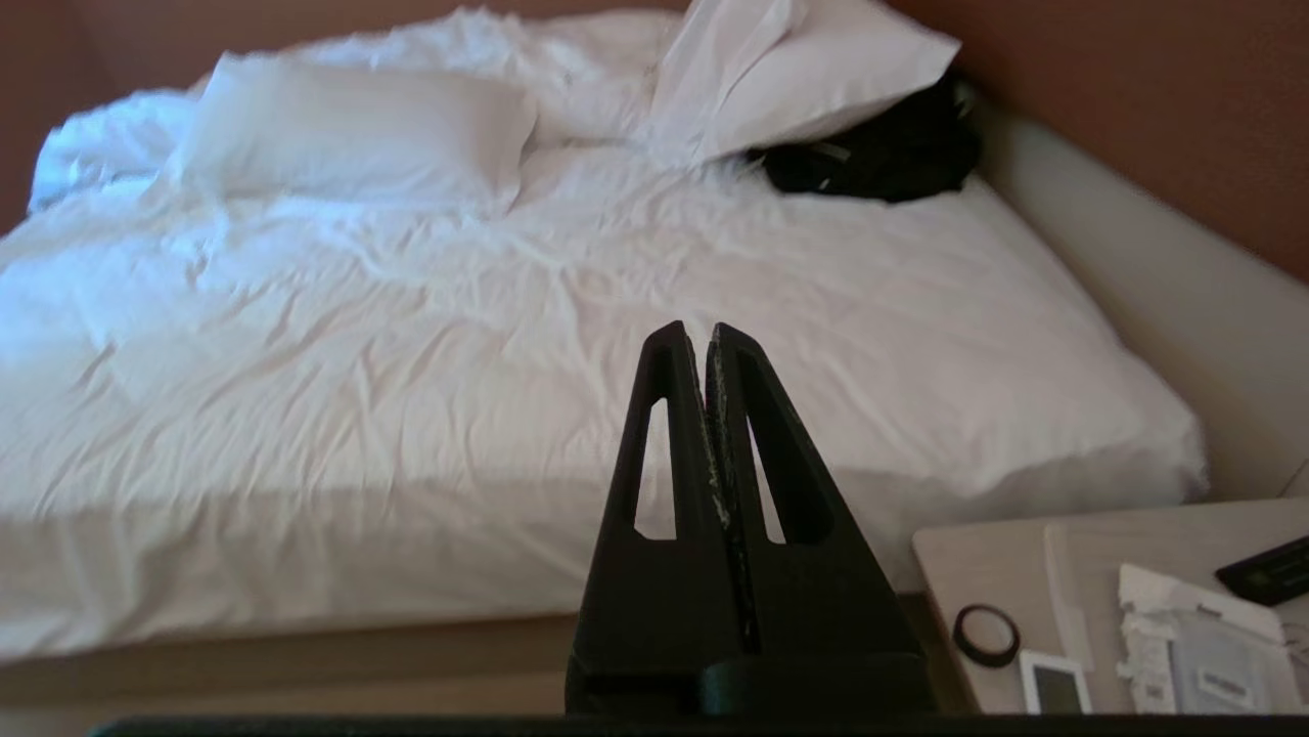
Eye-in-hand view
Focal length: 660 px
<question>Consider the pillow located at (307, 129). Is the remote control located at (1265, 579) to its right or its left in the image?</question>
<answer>right</answer>
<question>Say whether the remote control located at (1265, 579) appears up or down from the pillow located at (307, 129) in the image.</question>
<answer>down</answer>
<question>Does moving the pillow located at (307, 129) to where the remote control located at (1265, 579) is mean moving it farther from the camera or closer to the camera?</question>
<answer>closer</answer>
